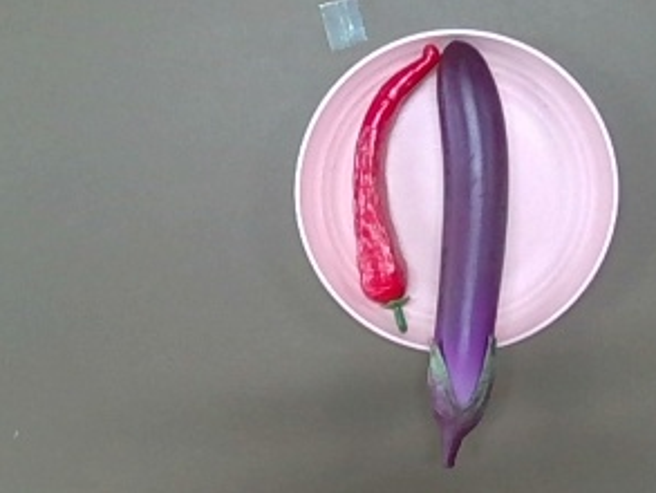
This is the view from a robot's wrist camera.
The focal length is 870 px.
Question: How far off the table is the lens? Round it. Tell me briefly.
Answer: It's 56 cm up.

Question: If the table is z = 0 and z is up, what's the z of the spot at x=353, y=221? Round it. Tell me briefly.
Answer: It's 2 cm up.

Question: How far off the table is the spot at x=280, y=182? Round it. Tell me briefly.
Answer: It's 0 cm up.

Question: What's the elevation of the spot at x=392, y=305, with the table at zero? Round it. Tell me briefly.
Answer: It's 2 cm up.

